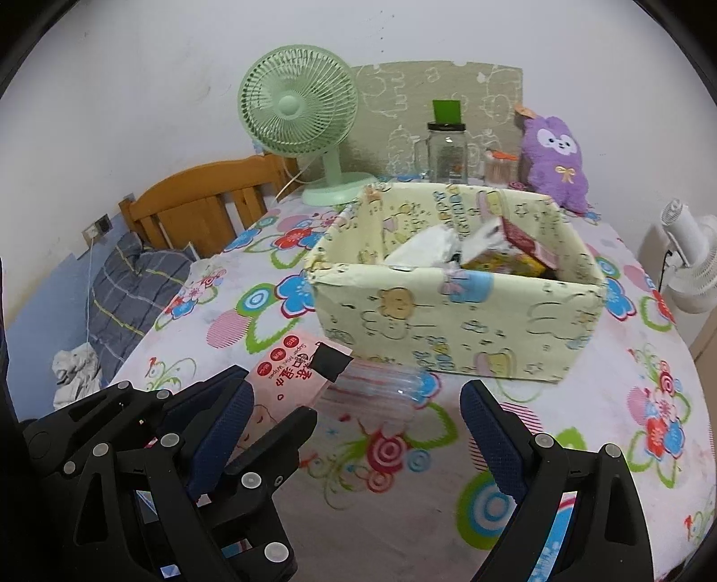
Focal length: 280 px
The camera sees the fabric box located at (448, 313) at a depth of 15.6 cm.
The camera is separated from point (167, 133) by 62.8 cm.
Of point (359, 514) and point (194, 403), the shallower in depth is point (194, 403).
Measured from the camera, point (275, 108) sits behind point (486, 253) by 16.8 cm.
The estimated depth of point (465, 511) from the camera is 12.5 cm.
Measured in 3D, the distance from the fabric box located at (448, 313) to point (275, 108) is 42.1 cm.
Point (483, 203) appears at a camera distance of 23.8 cm.
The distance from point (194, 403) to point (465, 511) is 16.5 cm.
